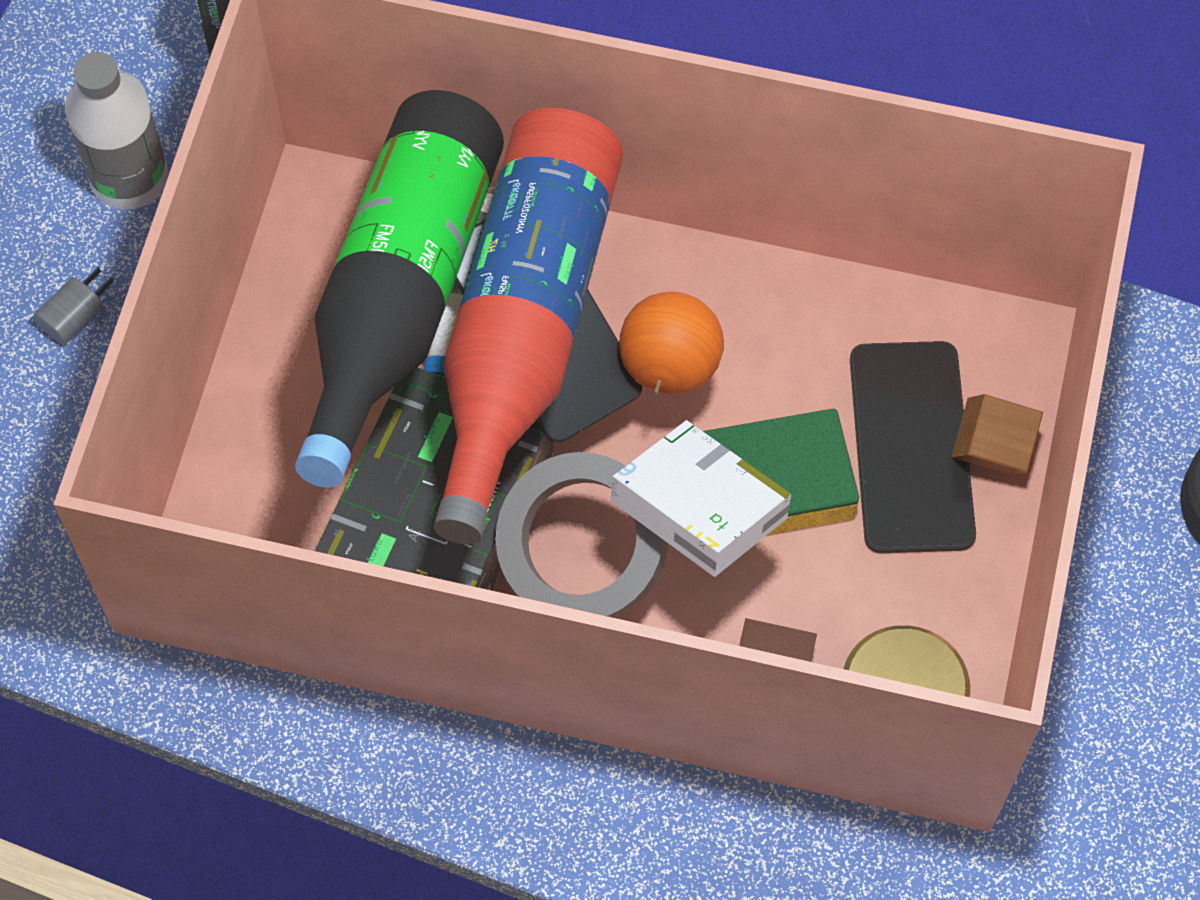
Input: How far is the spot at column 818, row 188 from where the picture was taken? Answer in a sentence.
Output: The spot at column 818, row 188 appears at a camera distance of 1.84 meters.
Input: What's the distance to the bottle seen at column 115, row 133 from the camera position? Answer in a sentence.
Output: From where the picture was taken, the bottle seen at column 115, row 133 is about 1.85 meters away.
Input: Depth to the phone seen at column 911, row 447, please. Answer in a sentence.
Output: The phone seen at column 911, row 447 lies at roughly 1.85 meters from the camera.
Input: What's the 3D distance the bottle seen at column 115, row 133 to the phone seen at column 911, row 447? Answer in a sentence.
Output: Going straight from the bottle seen at column 115, row 133 to the phone seen at column 911, row 447 covers 0.59 meters.
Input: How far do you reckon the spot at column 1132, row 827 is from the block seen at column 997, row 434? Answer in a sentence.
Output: The actual distance between the spot at column 1132, row 827 and the block seen at column 997, row 434 is close to 0.28 meters.
